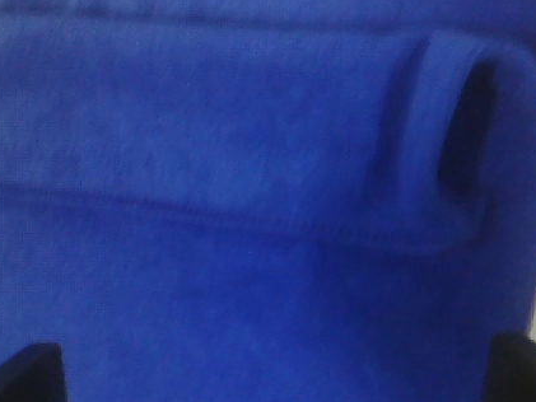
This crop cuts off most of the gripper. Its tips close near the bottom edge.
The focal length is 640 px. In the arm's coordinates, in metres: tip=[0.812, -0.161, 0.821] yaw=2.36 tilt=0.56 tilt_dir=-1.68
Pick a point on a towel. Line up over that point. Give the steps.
Towel: at (192, 293)
Where the gripper would land: (348, 343)
Offset right in the picture ≈ -0.051 m
Offset up in the picture ≈ 0.013 m
Picture right, in the arm's axes = (cos(yaw), sin(yaw)) = (cos(2.36), sin(2.36)) = (-0.710, 0.704)
Picture up, in the arm's axes = (-sin(yaw), cos(yaw)) = (-0.704, -0.710)
Move = offset right × picture right + offset up × picture up = -0.051 × (-0.710, 0.704) + 0.013 × (-0.704, -0.710) = (0.027, -0.045) m
Target = tip + move = (0.812, -0.161) + (0.027, -0.045) = (0.839, -0.206) m
Distance to move = √(0.027² + (-0.045)²) = 0.052 m
Already lined up (within 0.02 m)? 0.052 ≥ 0.02, so no
